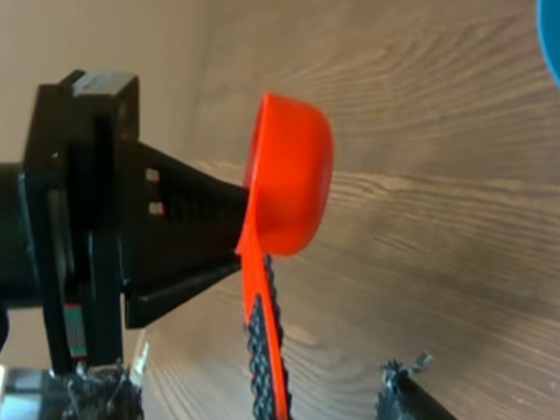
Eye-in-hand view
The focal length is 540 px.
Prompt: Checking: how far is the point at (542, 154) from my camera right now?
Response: I'd estimate 34.7 centimetres.

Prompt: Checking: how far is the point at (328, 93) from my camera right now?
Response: I'd estimate 56.5 centimetres.

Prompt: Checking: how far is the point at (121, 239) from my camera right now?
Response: I'd estimate 17.9 centimetres.

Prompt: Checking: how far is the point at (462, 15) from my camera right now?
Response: I'd estimate 42.5 centimetres.

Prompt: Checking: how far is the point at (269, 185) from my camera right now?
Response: I'd estimate 18.4 centimetres.

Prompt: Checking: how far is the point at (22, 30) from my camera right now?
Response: I'd estimate 73.1 centimetres.

